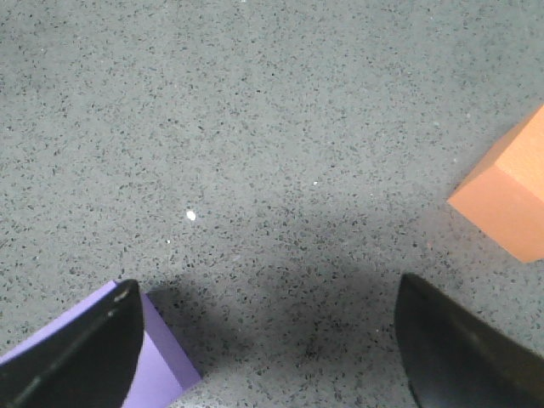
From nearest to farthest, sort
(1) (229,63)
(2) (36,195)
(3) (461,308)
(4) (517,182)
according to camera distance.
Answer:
(3) (461,308)
(4) (517,182)
(2) (36,195)
(1) (229,63)

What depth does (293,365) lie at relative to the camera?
0.241 meters

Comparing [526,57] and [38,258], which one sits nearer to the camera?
[38,258]

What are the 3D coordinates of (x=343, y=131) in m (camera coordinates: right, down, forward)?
(0.052, -0.044, 0.292)

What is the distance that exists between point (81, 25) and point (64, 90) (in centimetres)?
5.6

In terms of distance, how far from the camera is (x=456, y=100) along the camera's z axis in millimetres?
302

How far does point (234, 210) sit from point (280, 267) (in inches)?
1.85

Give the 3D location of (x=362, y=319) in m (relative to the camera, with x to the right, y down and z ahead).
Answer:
(0.056, 0.075, 0.251)

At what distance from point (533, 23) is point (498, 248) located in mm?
188

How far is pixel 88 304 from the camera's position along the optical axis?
0.616ft

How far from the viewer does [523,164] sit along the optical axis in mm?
219

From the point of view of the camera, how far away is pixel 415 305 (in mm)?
99

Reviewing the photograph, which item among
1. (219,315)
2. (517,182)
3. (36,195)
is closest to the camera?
(517,182)

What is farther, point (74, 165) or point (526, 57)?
point (526, 57)

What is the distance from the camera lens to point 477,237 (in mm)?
269

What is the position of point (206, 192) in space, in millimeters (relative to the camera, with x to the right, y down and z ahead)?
(-41, -1, 274)

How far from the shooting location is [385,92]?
0.303 m

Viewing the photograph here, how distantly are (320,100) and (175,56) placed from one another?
0.365ft

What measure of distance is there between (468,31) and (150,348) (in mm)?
313

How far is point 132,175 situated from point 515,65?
0.288 m

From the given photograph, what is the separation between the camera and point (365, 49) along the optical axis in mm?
315

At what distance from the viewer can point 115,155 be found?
0.281 metres

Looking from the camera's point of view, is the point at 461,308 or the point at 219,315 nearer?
the point at 461,308
